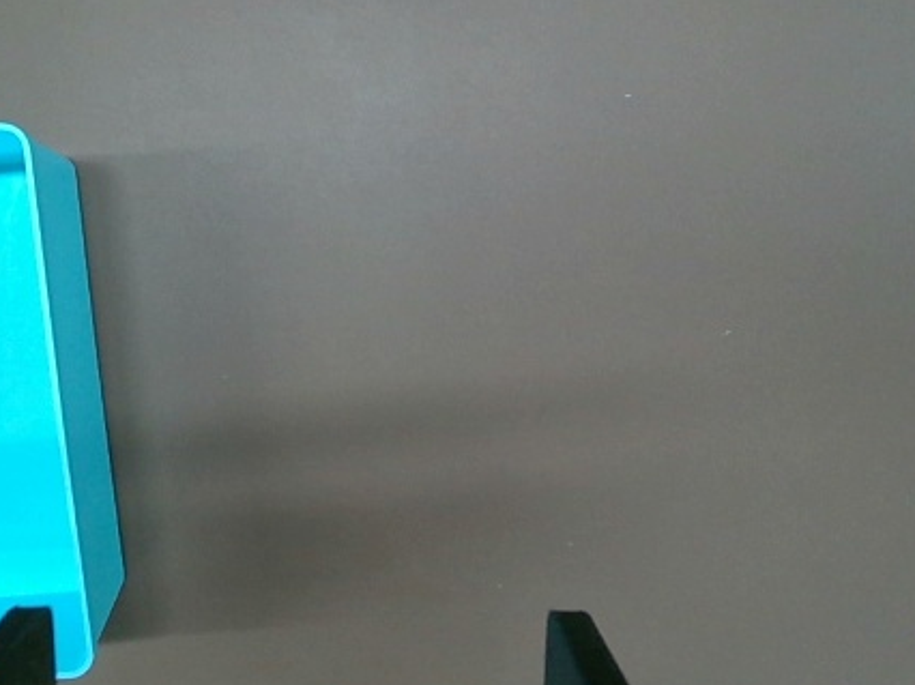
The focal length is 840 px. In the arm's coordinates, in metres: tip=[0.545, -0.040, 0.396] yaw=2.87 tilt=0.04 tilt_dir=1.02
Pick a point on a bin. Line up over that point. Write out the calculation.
Bin: pixel (84, 406)
Where the gripper would land: (344, 354)
Gap right in the image ≈ -0.128 m
Gap up in the image ≈ -0.015 m
Image right, in the arm's axes = (cos(yaw), sin(yaw)) = (cos(2.87), sin(2.87)) = (-0.963, 0.268)
Image up, in the arm's axes = (-sin(yaw), cos(yaw)) = (-0.268, -0.963)
Move = gap right × image right + gap up × image up = -0.128 × (-0.963, 0.268) + (-0.015) × (-0.268, -0.963) = (0.127, -0.020) m
Goal = tip + move = (0.545, -0.040) + (0.127, -0.020) = (0.672, -0.060) m
Distance to move = √(0.127² + (-0.020)²) = 0.129 m
Lined up to begin with (within 0.02 m)? 0.129 ≥ 0.02, so no
